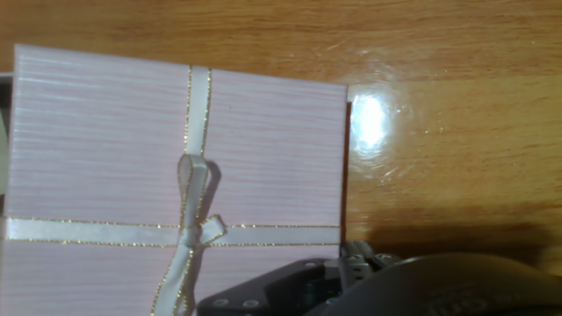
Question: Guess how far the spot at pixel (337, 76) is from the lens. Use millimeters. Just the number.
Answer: 238

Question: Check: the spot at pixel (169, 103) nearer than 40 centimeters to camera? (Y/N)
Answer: Y

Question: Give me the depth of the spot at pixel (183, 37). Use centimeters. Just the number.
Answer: 25.9

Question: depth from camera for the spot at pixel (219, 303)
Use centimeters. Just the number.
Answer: 10.5

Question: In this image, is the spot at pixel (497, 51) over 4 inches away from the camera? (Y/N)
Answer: Y

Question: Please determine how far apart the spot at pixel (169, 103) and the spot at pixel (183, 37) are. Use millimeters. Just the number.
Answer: 119

